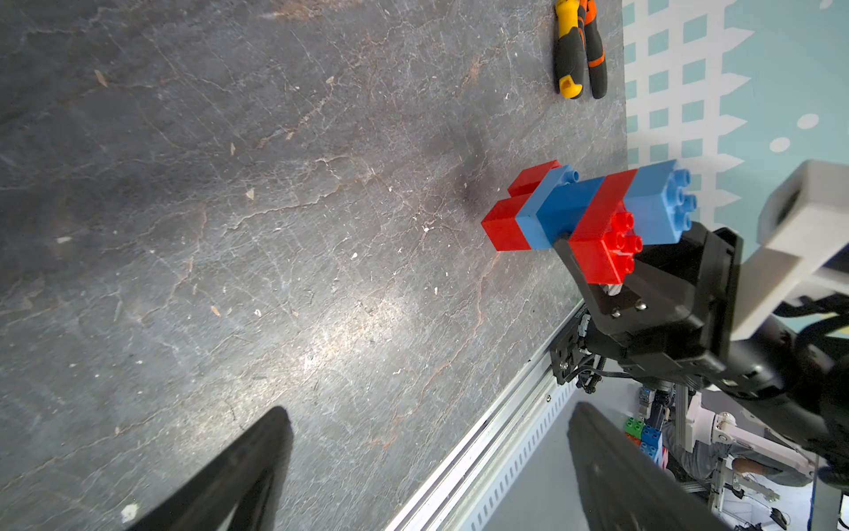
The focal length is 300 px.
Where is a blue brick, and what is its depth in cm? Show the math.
Location: (659, 203)
Edges: (651, 165), (670, 243)
Apparent size = √((670 - 651)² + (243 - 165)²) = 80 px
Actual size ≈ 4.3 cm
Depth = focal length · actual size / apparent size = 300 · 4.3 / 80 = 16.1 cm
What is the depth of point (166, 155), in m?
0.151
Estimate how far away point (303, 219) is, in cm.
19.7
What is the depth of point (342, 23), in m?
0.204
